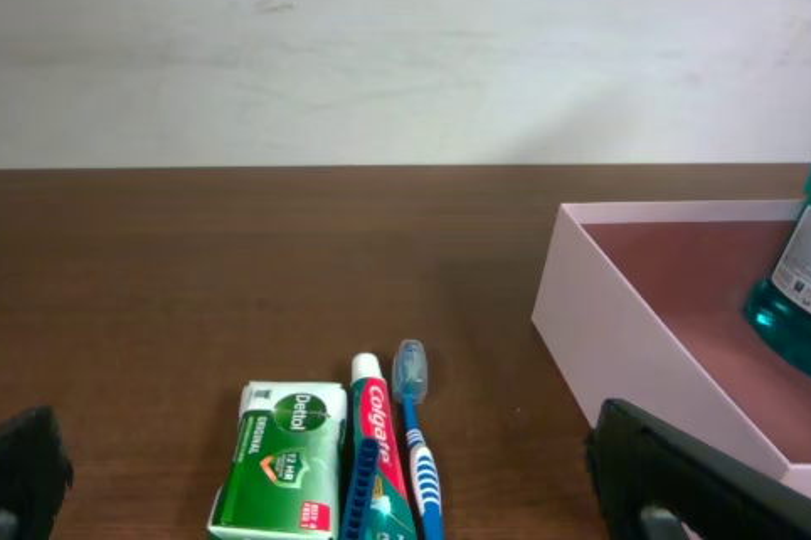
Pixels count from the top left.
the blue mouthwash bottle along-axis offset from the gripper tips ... 21 cm
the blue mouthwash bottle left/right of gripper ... right
